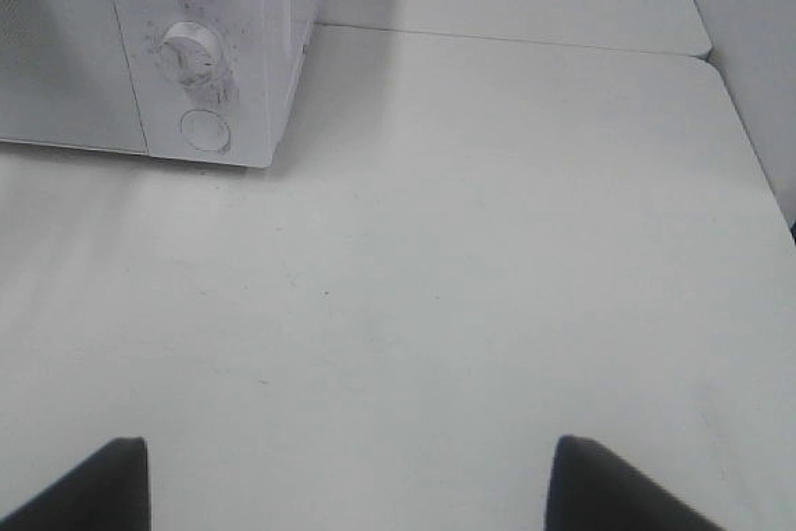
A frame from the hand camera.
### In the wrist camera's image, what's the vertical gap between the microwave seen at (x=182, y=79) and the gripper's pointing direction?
Up by 4.9 centimeters

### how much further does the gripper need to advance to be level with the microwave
37.2 centimeters

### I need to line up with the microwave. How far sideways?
Left by 10.1 centimeters

